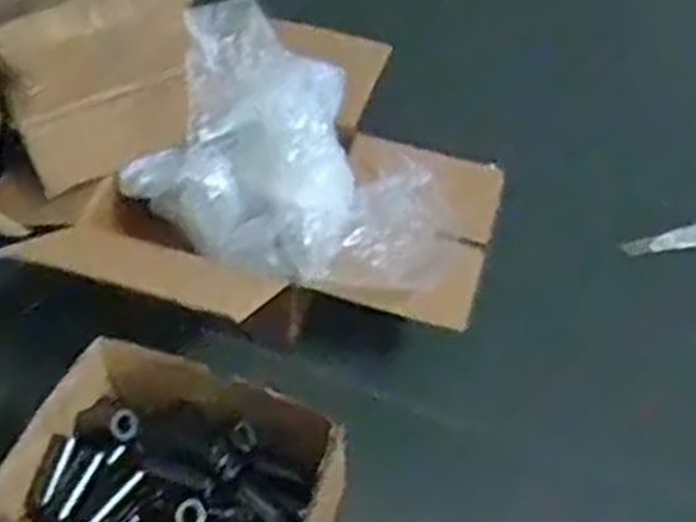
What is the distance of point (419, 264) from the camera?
2.679 ft

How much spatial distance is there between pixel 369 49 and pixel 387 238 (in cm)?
24.3

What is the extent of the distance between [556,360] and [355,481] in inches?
7.92

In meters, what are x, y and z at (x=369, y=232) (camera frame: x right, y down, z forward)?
(0.019, -0.025, 0.813)

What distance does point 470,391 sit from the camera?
0.792 metres

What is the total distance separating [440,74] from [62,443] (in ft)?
1.665

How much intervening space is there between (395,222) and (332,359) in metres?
0.132

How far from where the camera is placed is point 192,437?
64.6 cm

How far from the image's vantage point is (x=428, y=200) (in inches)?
33.35

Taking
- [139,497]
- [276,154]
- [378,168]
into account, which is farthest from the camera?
[378,168]

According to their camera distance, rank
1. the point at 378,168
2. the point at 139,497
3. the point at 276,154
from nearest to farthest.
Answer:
the point at 139,497, the point at 276,154, the point at 378,168

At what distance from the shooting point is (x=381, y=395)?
80.5 centimetres

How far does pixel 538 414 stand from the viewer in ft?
2.556

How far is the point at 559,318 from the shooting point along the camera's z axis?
2.615 ft

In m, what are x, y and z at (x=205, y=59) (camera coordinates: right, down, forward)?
(-0.126, -0.178, 0.829)

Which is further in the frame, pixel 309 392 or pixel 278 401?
pixel 309 392

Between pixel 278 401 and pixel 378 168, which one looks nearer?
pixel 278 401

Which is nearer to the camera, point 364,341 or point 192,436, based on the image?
point 192,436

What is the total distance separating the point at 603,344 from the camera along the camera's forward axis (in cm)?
76.1

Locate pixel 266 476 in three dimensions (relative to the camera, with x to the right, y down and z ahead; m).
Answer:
(-0.056, 0.148, 0.638)

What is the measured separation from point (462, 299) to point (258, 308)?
175 millimetres

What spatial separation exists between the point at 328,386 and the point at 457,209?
19.7 centimetres

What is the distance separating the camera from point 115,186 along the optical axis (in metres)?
0.865
